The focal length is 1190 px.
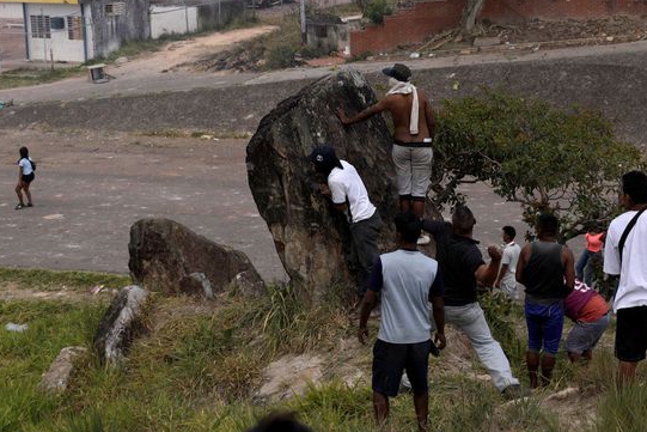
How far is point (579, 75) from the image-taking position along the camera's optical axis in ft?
79.5

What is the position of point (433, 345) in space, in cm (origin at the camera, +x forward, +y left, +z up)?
(731, -67, -79)

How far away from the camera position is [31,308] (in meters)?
13.6

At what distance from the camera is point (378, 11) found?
32.7 metres

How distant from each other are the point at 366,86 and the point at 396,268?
158 inches

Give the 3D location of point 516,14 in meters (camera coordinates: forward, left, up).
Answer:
(31.26, -5.10, 5.32)

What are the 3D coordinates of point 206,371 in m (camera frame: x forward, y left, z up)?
(9.46, 0.91, -1.21)

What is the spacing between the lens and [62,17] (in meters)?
37.7

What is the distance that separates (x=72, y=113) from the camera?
2674 cm

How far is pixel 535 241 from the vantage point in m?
8.75

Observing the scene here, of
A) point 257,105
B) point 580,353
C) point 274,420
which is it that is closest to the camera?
point 274,420

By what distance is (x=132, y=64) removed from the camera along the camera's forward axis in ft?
118

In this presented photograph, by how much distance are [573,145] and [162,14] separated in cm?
3180

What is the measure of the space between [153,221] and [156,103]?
48.8ft

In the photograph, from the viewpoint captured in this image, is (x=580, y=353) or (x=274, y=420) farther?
(x=580, y=353)

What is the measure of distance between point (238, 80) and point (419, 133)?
18130 mm

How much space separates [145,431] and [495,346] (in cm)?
245

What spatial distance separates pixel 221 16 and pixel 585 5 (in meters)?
16.9

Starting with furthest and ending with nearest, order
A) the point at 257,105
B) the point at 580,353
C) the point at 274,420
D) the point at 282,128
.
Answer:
1. the point at 257,105
2. the point at 282,128
3. the point at 580,353
4. the point at 274,420

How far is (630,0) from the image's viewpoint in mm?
30181

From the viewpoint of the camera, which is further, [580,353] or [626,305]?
[580,353]

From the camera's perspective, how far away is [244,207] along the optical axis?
18.5 metres

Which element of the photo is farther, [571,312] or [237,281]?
[237,281]
